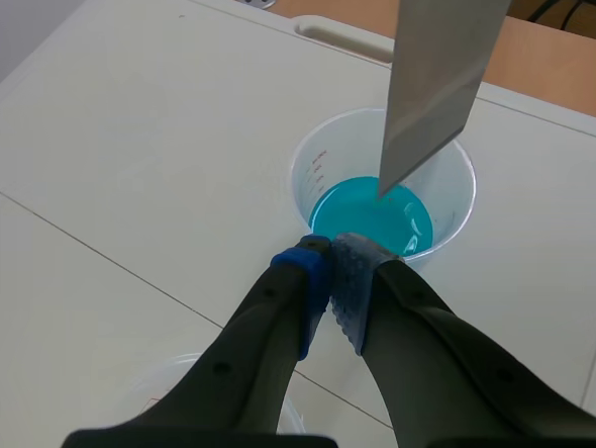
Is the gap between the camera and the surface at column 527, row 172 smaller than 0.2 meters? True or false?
false
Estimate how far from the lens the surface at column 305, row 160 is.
0.230 meters from the camera.
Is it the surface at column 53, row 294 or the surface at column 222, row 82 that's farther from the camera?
That would be the surface at column 222, row 82.
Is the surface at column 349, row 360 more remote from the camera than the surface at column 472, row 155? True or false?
false
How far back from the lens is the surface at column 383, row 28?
About 0.677 meters from the camera.
